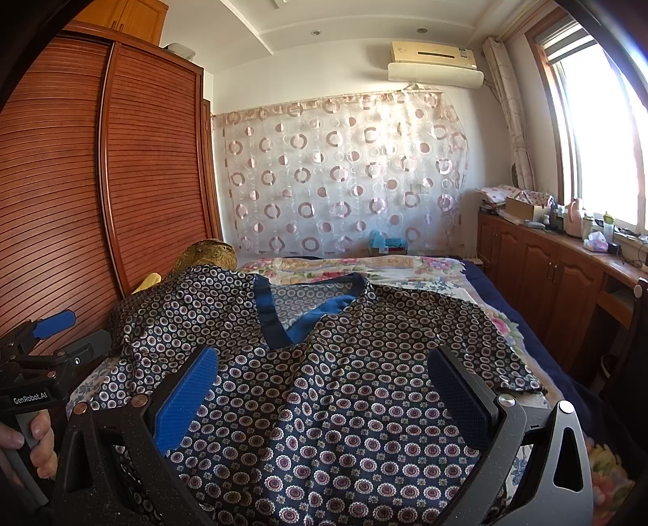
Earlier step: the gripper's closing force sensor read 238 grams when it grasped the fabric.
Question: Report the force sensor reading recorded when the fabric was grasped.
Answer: The force sensor read 238 grams.

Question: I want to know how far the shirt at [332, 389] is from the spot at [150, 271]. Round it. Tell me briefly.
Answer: Straight line: 1.0 m.

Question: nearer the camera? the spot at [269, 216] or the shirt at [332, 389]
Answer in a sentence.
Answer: The shirt at [332, 389] is closer.

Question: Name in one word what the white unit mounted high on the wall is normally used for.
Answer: Cooling

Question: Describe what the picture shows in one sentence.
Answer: A dark patterned garment with a blue neckline is spread out on a bed in a bedroom, with black gripper jaws in the foreground and a hand at the left edge.

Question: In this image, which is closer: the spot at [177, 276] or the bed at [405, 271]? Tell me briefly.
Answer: The spot at [177, 276], by the look of it.

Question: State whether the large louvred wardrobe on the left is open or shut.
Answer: The wardrobe is shut.

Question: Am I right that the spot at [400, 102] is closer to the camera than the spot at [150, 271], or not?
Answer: nope

